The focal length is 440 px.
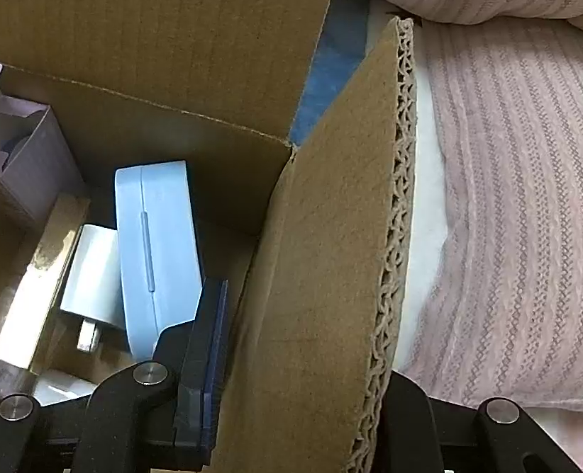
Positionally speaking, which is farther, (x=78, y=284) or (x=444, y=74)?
(x=444, y=74)

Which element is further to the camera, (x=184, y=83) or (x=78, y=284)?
(x=78, y=284)

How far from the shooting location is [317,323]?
86 millimetres

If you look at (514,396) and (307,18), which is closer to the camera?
(307,18)

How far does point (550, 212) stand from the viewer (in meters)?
0.190

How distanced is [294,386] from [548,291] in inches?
5.75

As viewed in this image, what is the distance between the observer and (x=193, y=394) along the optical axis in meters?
0.080

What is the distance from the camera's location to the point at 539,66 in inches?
9.23

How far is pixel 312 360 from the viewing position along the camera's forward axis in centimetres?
8.4

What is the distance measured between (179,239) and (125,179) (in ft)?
0.106

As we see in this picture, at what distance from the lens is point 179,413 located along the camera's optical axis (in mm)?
76

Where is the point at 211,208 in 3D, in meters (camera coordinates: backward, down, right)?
(-0.204, -0.013, -0.038)

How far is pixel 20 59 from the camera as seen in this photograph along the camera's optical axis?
0.429 feet

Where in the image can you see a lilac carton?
(10, 151)

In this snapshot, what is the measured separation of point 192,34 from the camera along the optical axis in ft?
0.393

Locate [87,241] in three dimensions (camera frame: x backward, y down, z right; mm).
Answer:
(-170, 4, -85)

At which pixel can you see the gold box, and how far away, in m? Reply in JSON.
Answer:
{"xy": [45, 286], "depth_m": 0.164}

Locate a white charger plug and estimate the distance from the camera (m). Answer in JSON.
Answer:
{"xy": [94, 278], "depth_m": 0.164}

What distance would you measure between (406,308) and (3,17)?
23.9cm

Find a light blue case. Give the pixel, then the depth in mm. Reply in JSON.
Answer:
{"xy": [158, 251], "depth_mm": 150}

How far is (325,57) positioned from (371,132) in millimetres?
231
